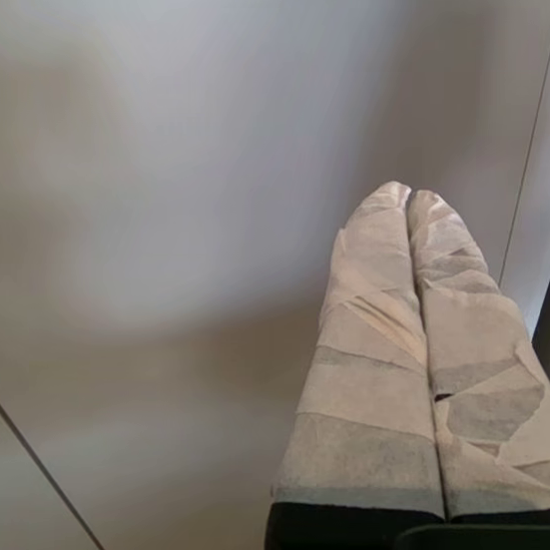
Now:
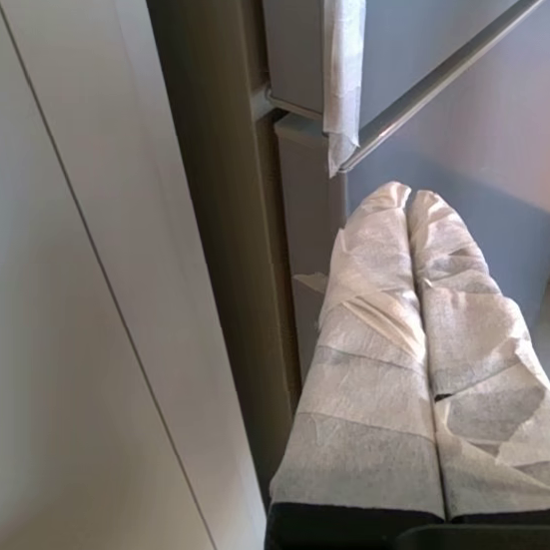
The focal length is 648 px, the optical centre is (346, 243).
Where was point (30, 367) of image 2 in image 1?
[332, 136]
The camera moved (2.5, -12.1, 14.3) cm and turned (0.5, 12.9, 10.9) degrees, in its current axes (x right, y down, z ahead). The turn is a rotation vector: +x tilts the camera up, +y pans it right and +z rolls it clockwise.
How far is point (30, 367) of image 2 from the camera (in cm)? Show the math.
In image 1: (332, 136)
Lens distortion: small
Corrected for the turn = (332, 136) rotated by (-0.5, -12.9, -10.9) degrees = (163, 157)
Disparity in y = 157 - 367 = -210 px
Pixels from centre = 157 - 243 = -86 px
Depth = (focal length * move down - pixels from centre * move ahead) / disparity = (648 * (-12.1) - (-86) * 14.3) / (-210) = (-7840.8 - (-1229.8)) / (-210) = -6611 / (-210) = 31.5 cm
